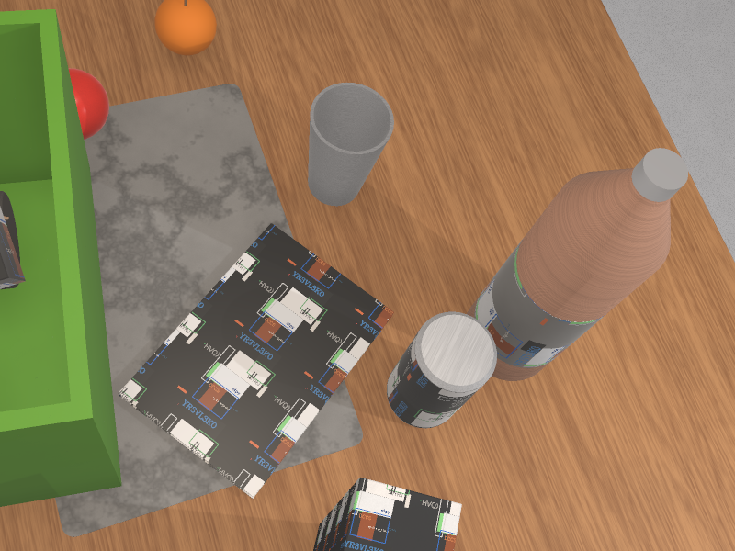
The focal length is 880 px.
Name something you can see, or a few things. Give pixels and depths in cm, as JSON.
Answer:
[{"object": "can", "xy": [441, 369], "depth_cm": 67.2}, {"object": "book", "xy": [257, 358], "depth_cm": 76.7}]

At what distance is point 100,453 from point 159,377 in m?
0.151

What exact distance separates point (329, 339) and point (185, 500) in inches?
7.25

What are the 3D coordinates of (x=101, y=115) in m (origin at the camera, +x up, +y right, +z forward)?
(0.146, -0.243, 0.803)

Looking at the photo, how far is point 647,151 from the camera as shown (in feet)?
3.104

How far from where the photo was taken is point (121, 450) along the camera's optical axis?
0.725 meters

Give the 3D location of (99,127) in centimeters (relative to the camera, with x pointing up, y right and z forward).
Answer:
(13.7, -24.7, 81.0)

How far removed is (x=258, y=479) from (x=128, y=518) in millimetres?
107

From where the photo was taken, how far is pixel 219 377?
75.4 cm

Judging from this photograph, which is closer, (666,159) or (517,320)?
(666,159)

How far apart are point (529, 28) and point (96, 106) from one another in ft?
1.587

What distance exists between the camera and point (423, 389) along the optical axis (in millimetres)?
693

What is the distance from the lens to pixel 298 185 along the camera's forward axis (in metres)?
0.854

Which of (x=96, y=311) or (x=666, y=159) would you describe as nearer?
(x=666, y=159)

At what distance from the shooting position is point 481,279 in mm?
848

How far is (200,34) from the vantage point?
85.5 cm

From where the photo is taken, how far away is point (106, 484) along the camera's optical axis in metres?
0.695

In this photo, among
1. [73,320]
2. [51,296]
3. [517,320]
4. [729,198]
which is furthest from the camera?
[729,198]
